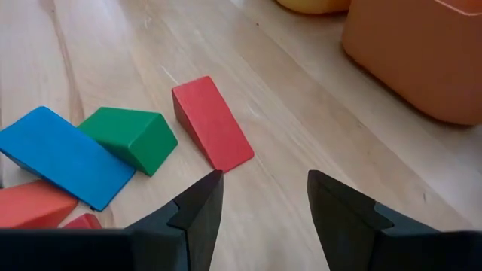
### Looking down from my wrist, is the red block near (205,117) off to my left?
Yes

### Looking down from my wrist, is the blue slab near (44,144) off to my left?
Yes

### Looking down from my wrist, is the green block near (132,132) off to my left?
Yes

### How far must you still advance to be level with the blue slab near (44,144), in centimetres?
Approximately 2.4 centimetres

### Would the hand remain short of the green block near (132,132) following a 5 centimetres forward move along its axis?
No

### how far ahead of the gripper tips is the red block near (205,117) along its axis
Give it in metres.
Approximately 0.059 metres

